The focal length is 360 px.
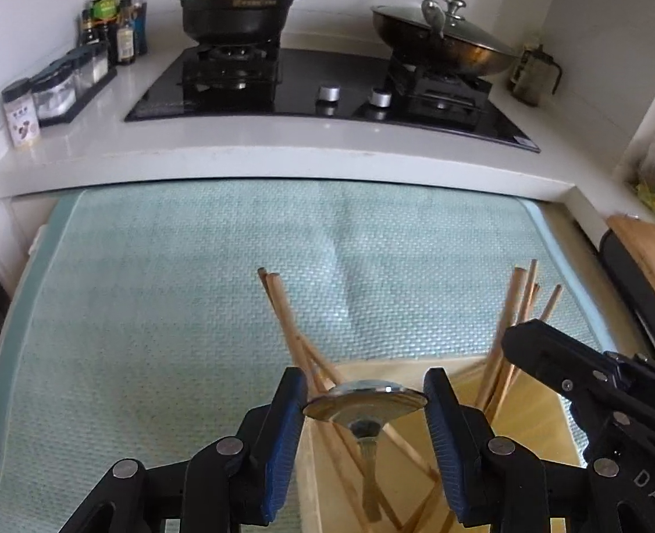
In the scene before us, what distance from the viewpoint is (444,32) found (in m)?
0.495

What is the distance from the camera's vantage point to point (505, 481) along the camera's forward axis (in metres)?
0.059

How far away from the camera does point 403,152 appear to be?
0.487 m

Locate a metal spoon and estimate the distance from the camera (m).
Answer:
[366, 403], 0.108 m

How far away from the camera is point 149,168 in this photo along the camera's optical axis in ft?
1.433

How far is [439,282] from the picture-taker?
411 mm

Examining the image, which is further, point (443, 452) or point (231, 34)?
point (231, 34)

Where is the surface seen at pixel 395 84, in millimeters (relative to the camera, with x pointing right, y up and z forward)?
(135, 387, 686)

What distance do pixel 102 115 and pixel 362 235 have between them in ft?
1.596

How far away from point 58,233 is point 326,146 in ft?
1.262

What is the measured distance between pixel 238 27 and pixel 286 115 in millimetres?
216

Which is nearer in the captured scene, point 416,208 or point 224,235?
point 224,235

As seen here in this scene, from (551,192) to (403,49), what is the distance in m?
0.386

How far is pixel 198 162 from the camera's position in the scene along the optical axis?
44.7cm

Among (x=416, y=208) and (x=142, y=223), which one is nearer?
(x=142, y=223)

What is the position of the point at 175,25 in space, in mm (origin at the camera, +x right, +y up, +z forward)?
(-415, 633, 730)

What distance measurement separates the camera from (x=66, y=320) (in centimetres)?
30.6

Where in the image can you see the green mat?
(163, 309)

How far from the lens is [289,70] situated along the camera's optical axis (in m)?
0.663
